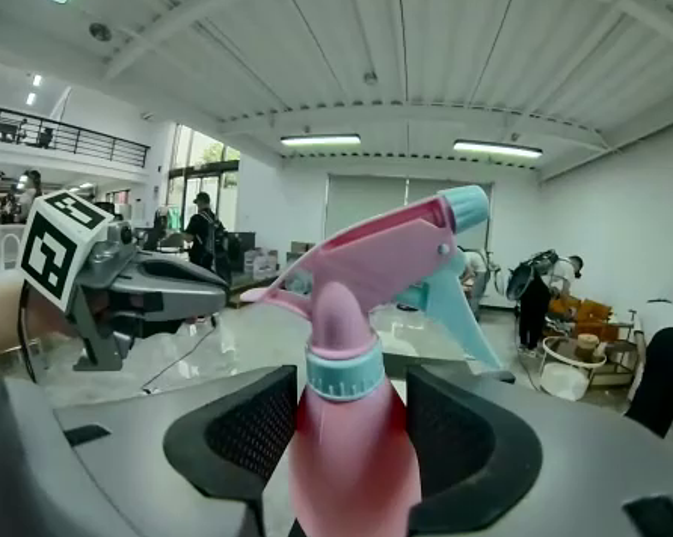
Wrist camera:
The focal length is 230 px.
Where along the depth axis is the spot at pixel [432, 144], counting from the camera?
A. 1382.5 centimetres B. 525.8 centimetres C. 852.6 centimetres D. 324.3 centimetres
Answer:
D.
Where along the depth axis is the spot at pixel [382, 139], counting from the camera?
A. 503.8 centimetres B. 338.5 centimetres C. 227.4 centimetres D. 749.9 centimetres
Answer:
B.
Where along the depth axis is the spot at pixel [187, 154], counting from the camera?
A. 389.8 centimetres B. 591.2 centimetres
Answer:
B.
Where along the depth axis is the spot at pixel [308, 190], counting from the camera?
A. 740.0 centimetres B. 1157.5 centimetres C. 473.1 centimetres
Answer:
C.
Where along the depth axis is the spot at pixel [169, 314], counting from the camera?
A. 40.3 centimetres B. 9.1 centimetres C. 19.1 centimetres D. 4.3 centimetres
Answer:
C.
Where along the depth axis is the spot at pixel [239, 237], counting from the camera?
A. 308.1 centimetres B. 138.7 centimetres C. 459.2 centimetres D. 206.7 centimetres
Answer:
C.
